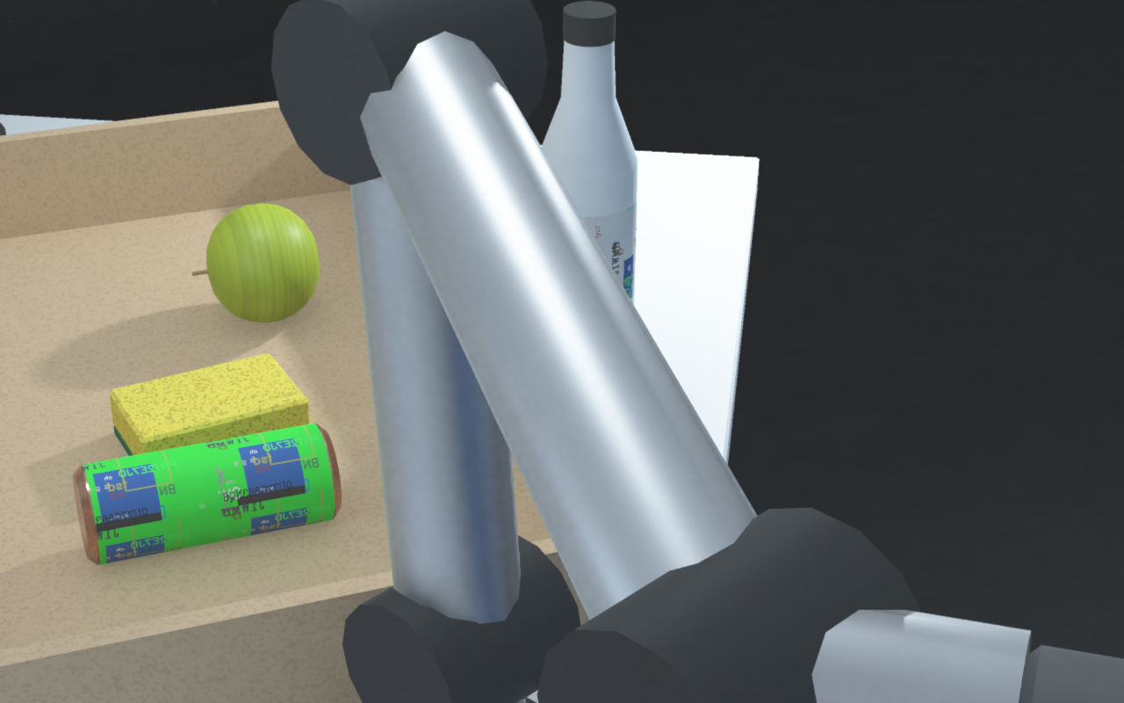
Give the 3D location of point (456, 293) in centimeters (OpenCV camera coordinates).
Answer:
(-3.3, -1.8, 61.5)

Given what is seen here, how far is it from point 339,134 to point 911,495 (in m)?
1.903

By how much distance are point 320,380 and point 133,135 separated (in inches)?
11.15

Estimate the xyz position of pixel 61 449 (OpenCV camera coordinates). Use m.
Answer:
(-0.288, 0.056, 1.140)

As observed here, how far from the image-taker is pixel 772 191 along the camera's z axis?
131.80 inches

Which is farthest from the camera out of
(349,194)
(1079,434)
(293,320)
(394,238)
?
(1079,434)

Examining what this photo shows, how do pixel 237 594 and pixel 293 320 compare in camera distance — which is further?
pixel 293 320

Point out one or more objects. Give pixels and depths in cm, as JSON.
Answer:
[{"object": "sponge", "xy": [207, 405], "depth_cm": 112.7}]

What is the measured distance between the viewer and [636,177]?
45.98 inches

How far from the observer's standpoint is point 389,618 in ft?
2.638

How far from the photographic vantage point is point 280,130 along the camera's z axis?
1.419 metres

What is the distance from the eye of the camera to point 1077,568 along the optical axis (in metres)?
2.383

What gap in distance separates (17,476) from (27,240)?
1.028ft

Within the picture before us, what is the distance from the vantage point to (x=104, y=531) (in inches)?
39.77

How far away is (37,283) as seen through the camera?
1324mm

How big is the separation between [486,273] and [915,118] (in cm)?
313.4

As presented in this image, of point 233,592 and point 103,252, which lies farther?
point 103,252

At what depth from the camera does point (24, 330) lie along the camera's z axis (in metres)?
1.266
